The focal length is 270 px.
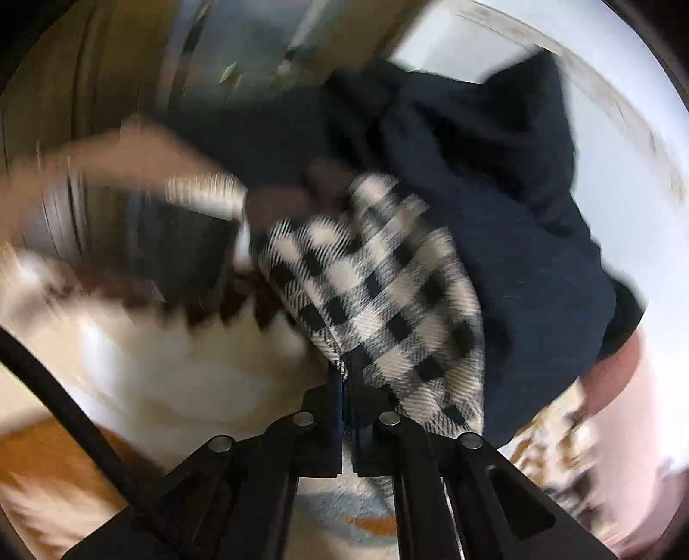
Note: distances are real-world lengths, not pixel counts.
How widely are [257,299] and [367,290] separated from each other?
0.058 m

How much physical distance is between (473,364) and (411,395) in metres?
0.031

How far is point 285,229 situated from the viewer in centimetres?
14.1

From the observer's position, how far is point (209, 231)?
144 mm

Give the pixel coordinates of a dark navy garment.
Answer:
(495, 181)

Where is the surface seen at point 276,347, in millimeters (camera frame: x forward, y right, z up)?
(127, -31, -25)

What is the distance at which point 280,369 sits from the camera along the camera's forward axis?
0.122 meters

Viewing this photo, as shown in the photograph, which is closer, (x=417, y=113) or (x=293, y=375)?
(x=293, y=375)

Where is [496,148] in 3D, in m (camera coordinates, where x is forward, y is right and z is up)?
(0.167, 0.130, 0.123)

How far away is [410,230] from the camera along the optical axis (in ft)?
0.436

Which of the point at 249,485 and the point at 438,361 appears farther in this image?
the point at 438,361

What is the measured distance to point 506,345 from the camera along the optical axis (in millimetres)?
119

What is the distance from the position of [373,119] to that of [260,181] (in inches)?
4.63

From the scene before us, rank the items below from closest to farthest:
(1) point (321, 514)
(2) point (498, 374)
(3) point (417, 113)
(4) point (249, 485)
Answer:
(4) point (249, 485), (1) point (321, 514), (2) point (498, 374), (3) point (417, 113)

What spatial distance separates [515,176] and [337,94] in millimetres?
192

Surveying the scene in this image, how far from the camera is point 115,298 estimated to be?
0.304 ft

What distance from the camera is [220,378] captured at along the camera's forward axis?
10.4 cm

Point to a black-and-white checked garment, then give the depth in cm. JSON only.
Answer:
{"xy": [379, 276], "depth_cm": 13.0}

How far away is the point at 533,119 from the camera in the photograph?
134mm
